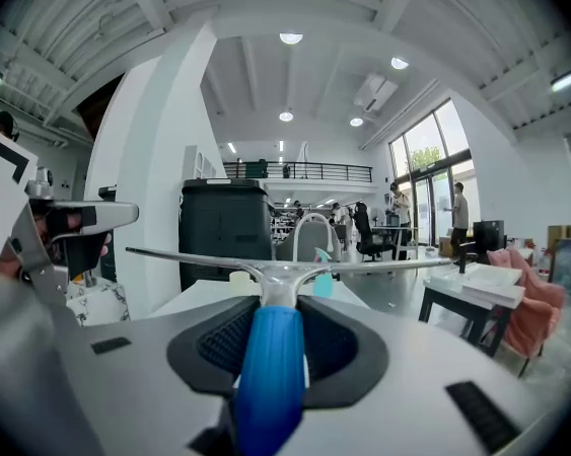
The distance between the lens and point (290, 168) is 5.84m.
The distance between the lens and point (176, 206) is 0.67m.
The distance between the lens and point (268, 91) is 4.06m.
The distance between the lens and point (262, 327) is 0.08m.
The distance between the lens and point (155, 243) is 0.52m.
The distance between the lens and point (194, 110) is 1.84m.
